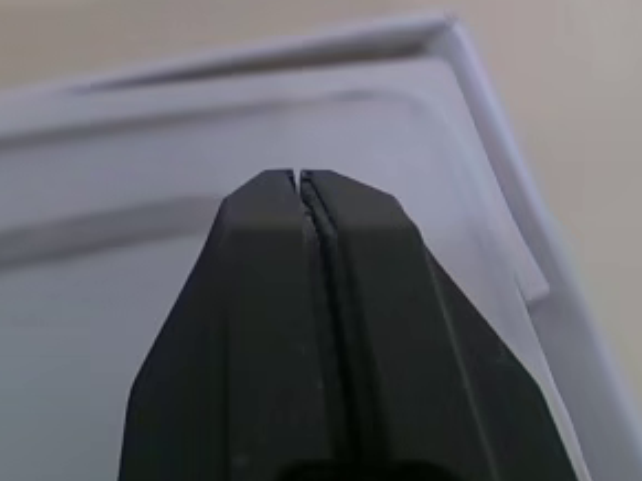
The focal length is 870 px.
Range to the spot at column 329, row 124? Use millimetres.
119
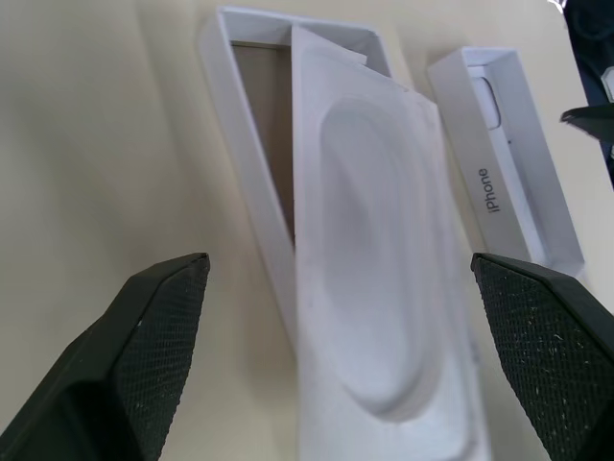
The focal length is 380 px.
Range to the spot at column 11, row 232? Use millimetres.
103
